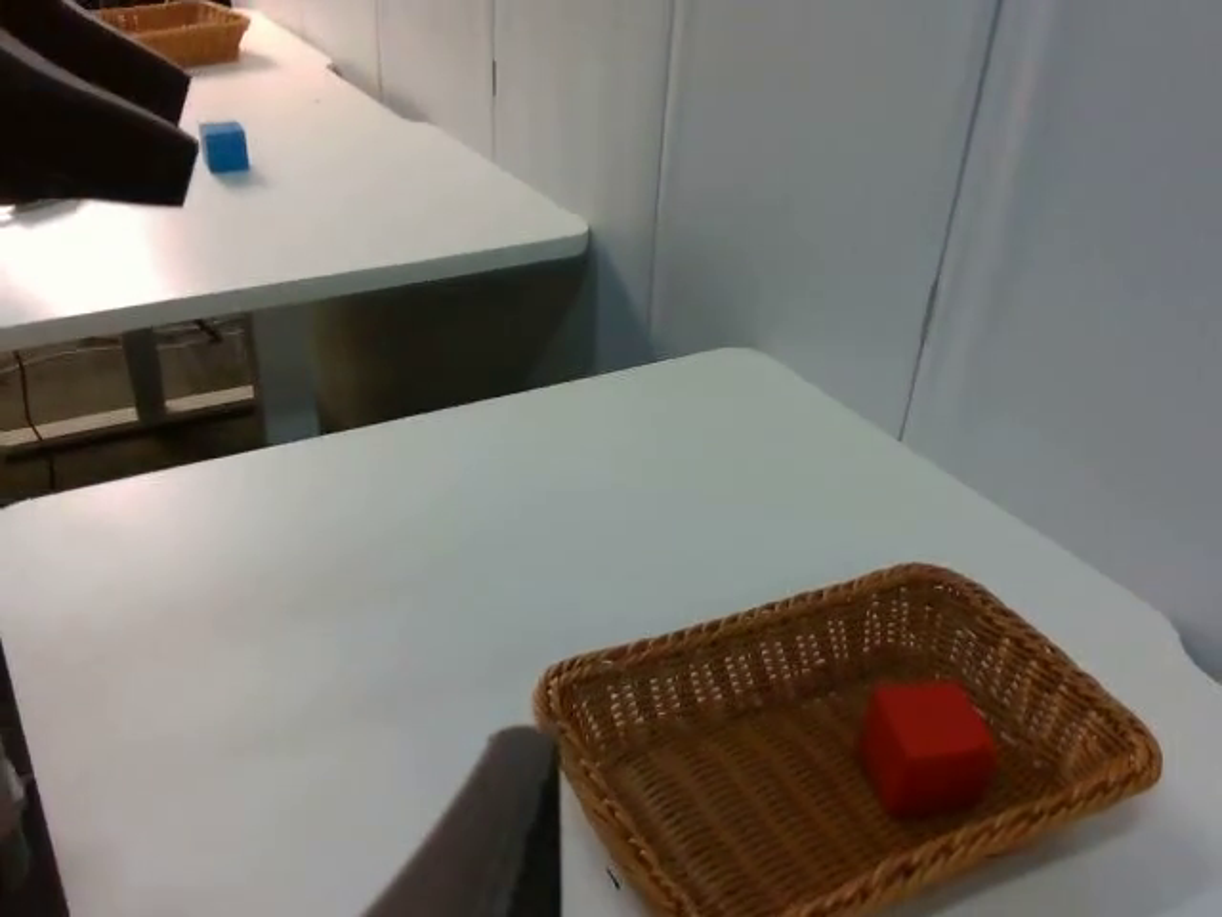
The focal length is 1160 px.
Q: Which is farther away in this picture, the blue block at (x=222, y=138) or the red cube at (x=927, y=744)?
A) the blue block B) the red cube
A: A) the blue block
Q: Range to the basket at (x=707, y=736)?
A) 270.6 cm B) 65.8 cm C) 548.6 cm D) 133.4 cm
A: B) 65.8 cm
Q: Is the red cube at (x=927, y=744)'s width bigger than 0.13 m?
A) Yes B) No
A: B) No
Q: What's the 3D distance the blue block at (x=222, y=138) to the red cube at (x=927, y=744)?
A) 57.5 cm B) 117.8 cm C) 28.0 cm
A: B) 117.8 cm
